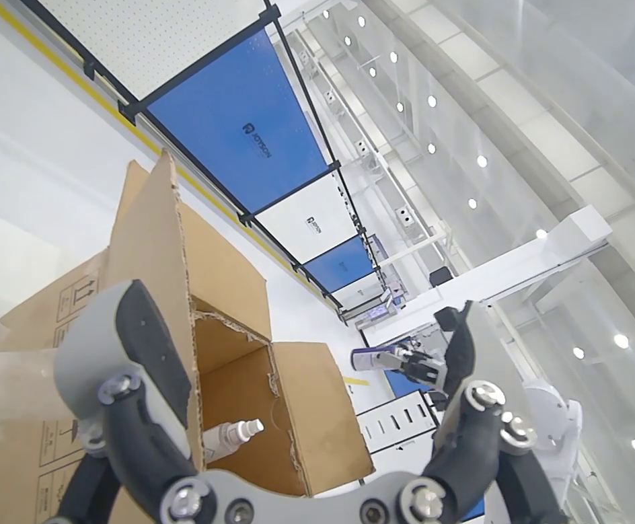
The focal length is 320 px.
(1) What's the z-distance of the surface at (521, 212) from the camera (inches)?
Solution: 289.7 in
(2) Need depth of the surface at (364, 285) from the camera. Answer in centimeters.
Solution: 558.3 cm
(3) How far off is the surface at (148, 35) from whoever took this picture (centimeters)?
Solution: 183.9 cm
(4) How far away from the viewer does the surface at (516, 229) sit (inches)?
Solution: 290.1 in
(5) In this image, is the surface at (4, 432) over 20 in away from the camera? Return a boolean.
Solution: false
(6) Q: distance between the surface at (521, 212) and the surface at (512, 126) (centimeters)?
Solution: 186.5 cm
